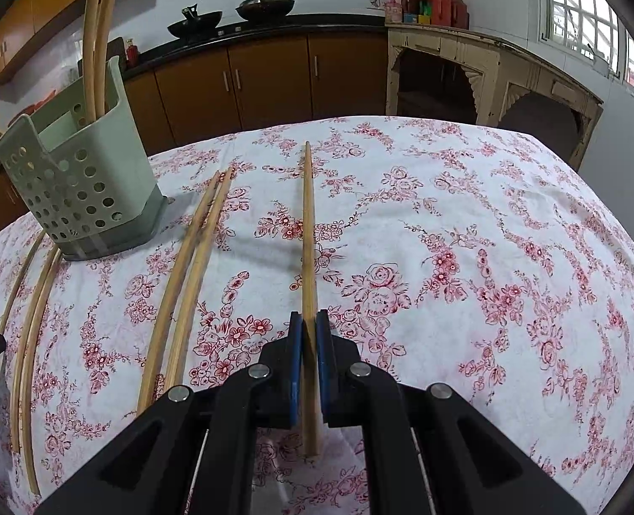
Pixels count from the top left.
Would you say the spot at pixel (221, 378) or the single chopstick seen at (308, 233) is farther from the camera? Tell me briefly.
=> That would be the single chopstick seen at (308, 233).
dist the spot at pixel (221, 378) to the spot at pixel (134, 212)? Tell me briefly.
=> Approximately 138 mm.
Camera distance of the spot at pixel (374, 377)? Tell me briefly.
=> The camera is 75 mm from the spot at pixel (374, 377).
